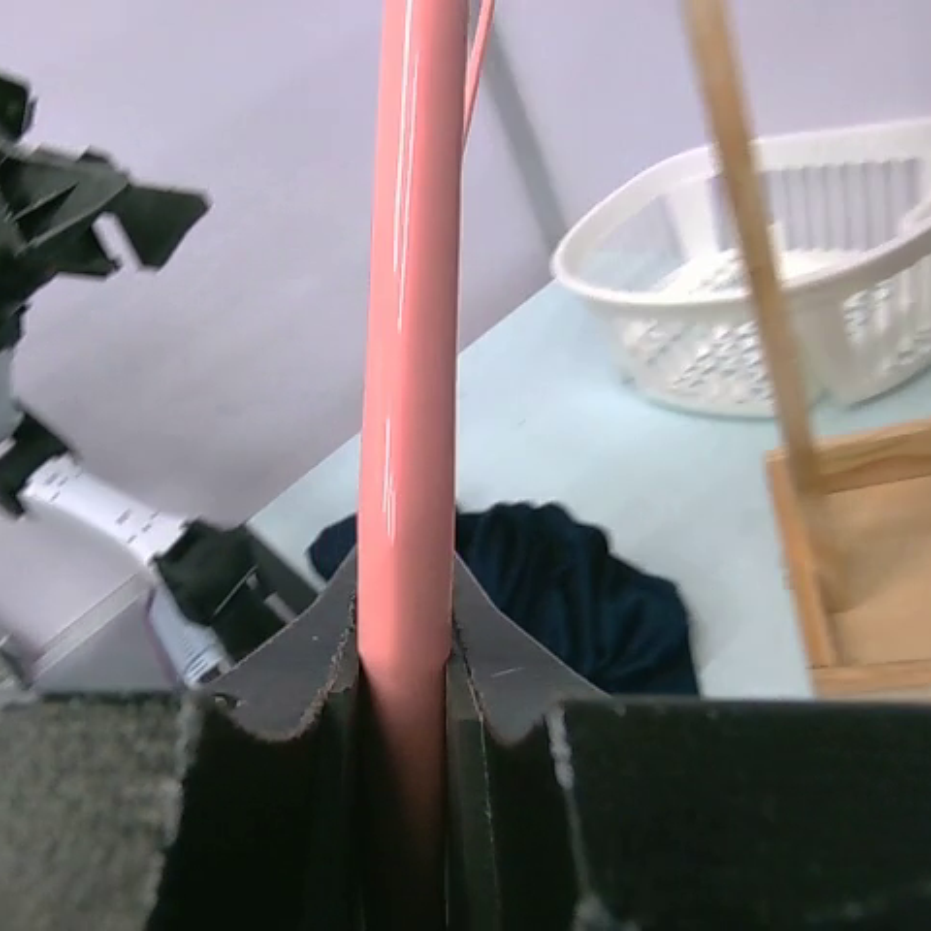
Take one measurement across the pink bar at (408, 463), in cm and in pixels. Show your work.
Physical span ~ 1.1 cm
Edges: (362, 462), (453, 465)
Apparent span = sqrt((453 - 362)**2 + (465 - 462)**2) = 91 px
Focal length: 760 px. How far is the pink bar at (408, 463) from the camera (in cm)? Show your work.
Depth = focal length * physical span / apparent span = 760 * 1.1 / 91 = 9.2 cm
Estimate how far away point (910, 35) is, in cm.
69.2
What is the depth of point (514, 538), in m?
0.571
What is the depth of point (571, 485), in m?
0.791
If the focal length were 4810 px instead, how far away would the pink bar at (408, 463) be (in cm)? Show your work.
Depth = focal length * physical span / apparent span = 4810 * 1.1 / 91 = 58.1 cm
